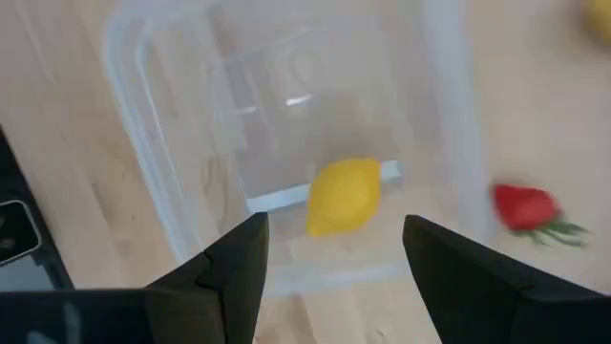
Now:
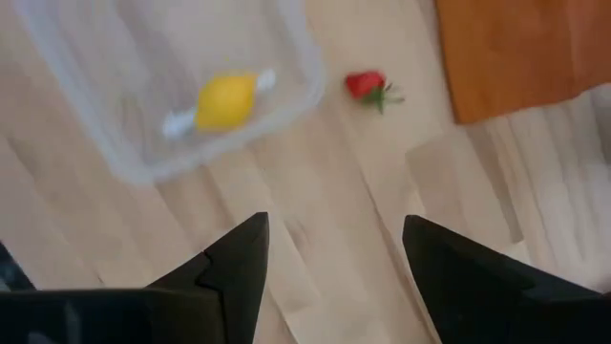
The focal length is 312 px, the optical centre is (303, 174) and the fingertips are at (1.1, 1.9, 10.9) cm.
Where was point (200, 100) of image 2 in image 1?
[314, 194]
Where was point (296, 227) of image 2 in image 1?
[375, 336]
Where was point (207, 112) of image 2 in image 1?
[319, 212]
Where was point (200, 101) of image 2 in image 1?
[312, 195]
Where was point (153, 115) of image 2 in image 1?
[243, 185]
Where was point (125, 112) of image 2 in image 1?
[210, 174]
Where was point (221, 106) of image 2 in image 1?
[338, 210]
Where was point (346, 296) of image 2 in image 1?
out of view
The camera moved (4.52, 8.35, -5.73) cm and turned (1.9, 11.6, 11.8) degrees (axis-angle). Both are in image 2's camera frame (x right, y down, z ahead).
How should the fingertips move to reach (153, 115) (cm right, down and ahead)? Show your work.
In image 1: (243, 185)
Lens distortion: small
Without the rotation = (243, 185) rotated by (-1.9, -11.6, -11.8) degrees = (179, 216)
Shift in y = 216 - 115 = 101 px
Pixels from centre = 216 - 174 = 42 px
Depth = (focal length × move down - pixels from centre × move ahead) / shift = (312 × 8.35 - 42 × (-5.73)) / 101 = (2605.2 - (-240.66)) / 101 = 2845.86 / 101 = 28.2 cm
Right of the camera ≈ -13.7 cm
Down from the camera ≈ -5.4 cm
Offset = (right, down, depth) - fingertips = (-13.7, -5.4, 28.2) - (1.1, 1.9, 10.9) = (-14.8, -7.3, 17.3) cm
Would closing now pinch that exact spot? no
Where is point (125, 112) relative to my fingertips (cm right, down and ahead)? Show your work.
In image 1: (210, 174)
Lens distortion: small
Without the rotation = (210, 174) rotated by (-1.9, -11.6, -11.8) degrees = (139, 212)
Shift in y = 212 - 112 = 100 px
Pixels from centre = 212 - 174 = 38 px
Depth = (focal length × move down - pixels from centre × move ahead) / shift = (312 × 8.35 - 38 × (-5.73)) / 100 = (2605.2 - (-217.74)) / 100 = 2822.94 / 100 = 28.2 cm
Right of the camera ≈ -16.2 cm
Down from the camera ≈ -5.7 cm
Offset = (right, down, depth) - fingertips = (-16.2, -5.7, 28.2) - (1.1, 1.9, 10.9) = (-17.3, -7.6, 17.3) cm
Would closing now pinch that exact spot? no
